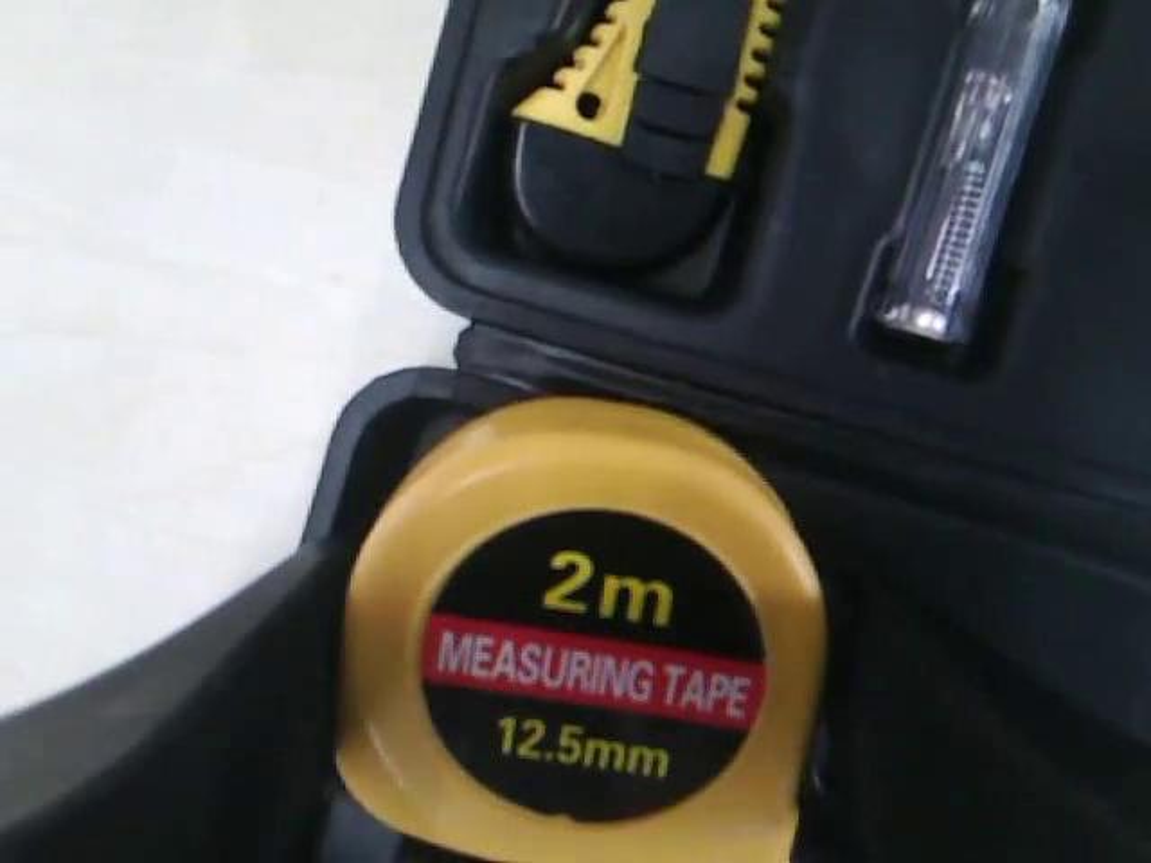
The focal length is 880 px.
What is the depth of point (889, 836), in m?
0.10
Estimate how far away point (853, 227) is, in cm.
12.1
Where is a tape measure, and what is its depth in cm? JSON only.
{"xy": [585, 637], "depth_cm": 10.9}
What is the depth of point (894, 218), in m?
0.12
